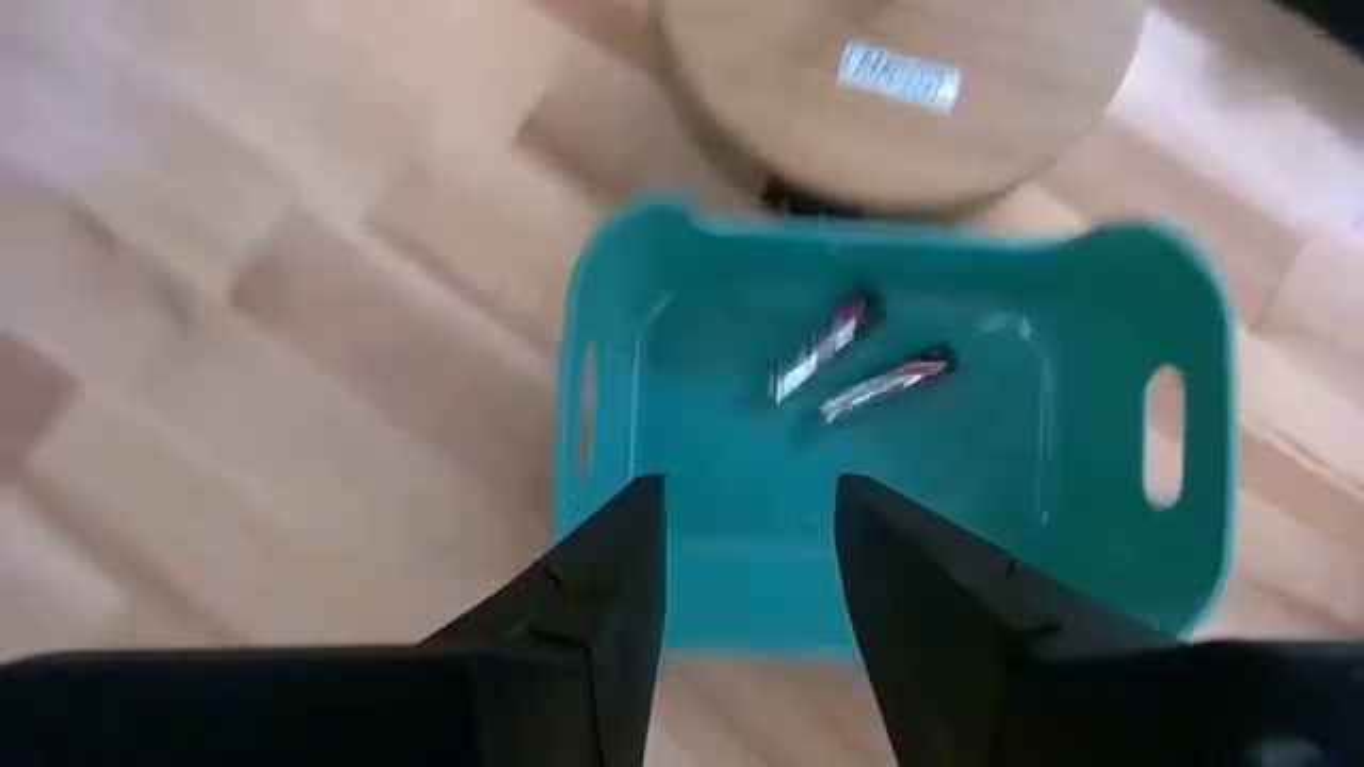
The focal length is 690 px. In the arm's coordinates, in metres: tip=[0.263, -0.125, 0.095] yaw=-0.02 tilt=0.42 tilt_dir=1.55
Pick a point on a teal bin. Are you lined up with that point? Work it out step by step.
Teal bin: at (704, 295)
Spot straight below the gripper: (731, 466)
Gap right in the picture: about -0.008 m
Gap up in the picture: about 0.053 m
Picture right, in the arm's axes = (cos(yaw), sin(yaw)) = (cos(-0.02), sin(-0.02)) = (1.000, -0.020)
Picture up, in the arm's axes = (-sin(yaw), cos(yaw)) = (0.020, 1.000)
Move = gap right * picture right + gap up * picture up = -0.008 * (1.000, -0.020) + 0.053 * (0.020, 1.000) = (-0.007, 0.053) m
Target = tip + move = (0.263, -0.125) + (-0.007, 0.053) = (0.256, -0.072) m
Length of the move = sqrt((-0.007)^2 + 0.053^2) = 0.053 m
Lined up (within 0.02 m)? 0.053 >= 0.02, so no
